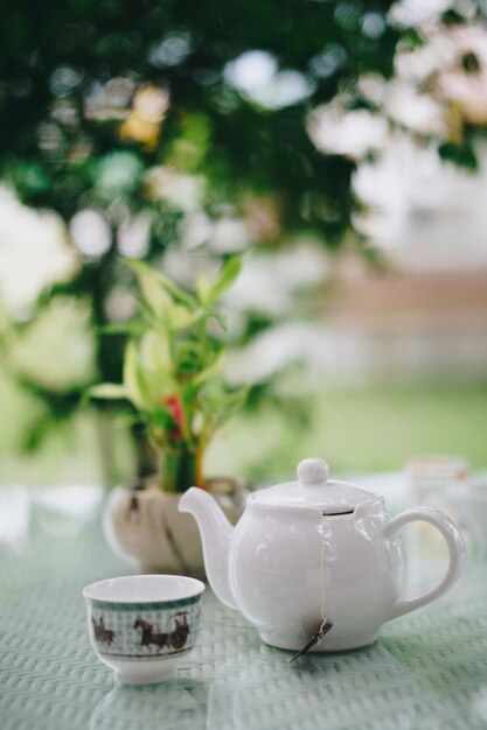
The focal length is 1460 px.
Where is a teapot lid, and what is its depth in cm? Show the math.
Location: (314, 491)
Opposite edges: (254, 492), (375, 495)
Apparent size = √((375 - 254)² + (495 - 492)²) = 121 px
Real size ≈ 8.2 cm
Depth = focal length · real size / apparent size = 1460 · 8.2 / 121 = 98.9 cm
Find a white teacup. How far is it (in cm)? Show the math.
Location: (144, 624)
Opposite edges: (95, 650), (203, 590)
Apparent size = √((203 - 95)² + (650 - 590)²) = 124 px
Real size ≈ 7.8 cm
Depth = focal length · real size / apparent size = 1460 · 7.8 / 124 = 91.8 cm
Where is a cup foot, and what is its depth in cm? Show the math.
Location: (145, 676)
Opposite edges: (117, 679), (174, 674)
Apparent size = √((174 - 117)² + (679 - 674)²) = 57 px
Real size ≈ 3.6 cm
Depth = focal length · real size / apparent size = 1460 · 3.6 / 57 = 92.2 cm
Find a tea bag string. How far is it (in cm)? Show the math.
Location: (325, 619)
Opposite edges: (305, 653), (327, 516)
Apparent size = √((327 - 305)² + (653 - 516)²) = 139 px
Real size ≈ 9.1 cm
Depth = focal length · real size / apparent size = 1460 · 9.1 / 139 = 95.6 cm
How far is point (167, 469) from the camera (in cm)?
118.3
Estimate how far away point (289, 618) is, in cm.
95.1
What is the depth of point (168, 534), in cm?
114.9
